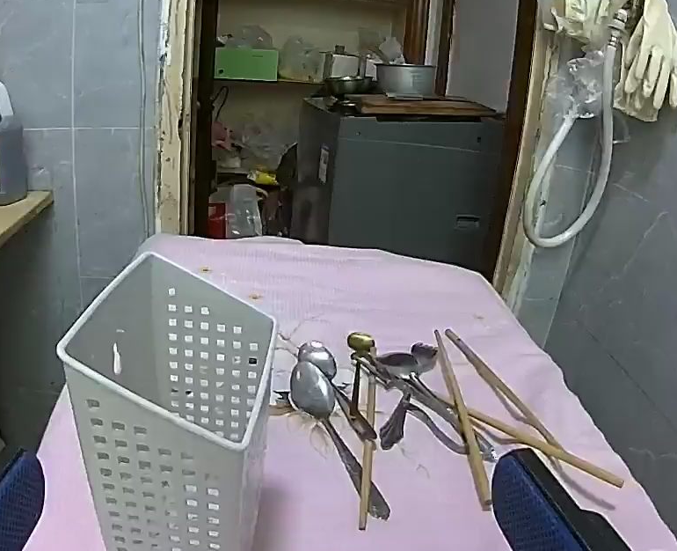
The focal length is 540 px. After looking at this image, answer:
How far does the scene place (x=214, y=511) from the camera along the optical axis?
209mm

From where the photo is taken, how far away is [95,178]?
91.2 cm

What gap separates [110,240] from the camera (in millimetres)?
963

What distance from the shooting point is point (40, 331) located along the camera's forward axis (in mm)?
1000

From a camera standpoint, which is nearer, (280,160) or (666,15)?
(666,15)

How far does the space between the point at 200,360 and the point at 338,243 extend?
3.665 ft

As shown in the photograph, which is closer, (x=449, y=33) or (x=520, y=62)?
(x=520, y=62)

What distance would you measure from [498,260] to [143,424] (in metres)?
1.07

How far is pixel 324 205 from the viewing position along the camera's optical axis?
56.65 inches

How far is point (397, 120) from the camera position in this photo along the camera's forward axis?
1340 mm

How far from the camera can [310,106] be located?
5.291ft

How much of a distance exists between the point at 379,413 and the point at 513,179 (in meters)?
0.79

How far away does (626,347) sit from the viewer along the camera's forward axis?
35.42 inches

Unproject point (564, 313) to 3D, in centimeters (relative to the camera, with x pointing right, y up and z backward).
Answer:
(50.1, -7.9, -111.9)

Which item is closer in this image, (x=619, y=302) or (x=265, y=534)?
(x=265, y=534)

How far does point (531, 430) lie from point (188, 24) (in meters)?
0.84

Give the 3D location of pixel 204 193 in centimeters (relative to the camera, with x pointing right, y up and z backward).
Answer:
(-45.1, 28.2, -178.7)

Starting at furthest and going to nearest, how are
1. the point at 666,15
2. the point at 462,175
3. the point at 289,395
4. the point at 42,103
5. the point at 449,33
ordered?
the point at 449,33 → the point at 462,175 → the point at 42,103 → the point at 666,15 → the point at 289,395

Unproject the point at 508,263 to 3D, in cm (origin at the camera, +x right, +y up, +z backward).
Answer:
(37.3, 2.8, -114.4)

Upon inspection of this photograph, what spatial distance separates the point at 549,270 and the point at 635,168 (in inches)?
12.27

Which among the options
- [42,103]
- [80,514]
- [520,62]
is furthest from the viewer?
[520,62]

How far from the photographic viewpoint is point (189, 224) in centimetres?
106.6

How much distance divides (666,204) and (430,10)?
4.972ft
